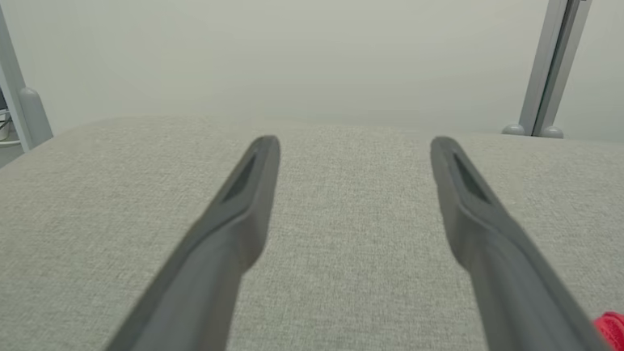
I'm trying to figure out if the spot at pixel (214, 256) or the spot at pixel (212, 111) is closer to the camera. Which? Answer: spot at pixel (214, 256)
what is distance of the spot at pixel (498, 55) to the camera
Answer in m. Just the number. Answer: 0.622
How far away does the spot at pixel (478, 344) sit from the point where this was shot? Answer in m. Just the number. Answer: 0.209
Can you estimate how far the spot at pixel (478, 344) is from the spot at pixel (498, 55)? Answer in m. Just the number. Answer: 0.556
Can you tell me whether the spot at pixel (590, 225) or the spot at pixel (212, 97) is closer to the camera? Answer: spot at pixel (590, 225)
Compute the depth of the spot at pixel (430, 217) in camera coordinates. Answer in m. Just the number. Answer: 0.292
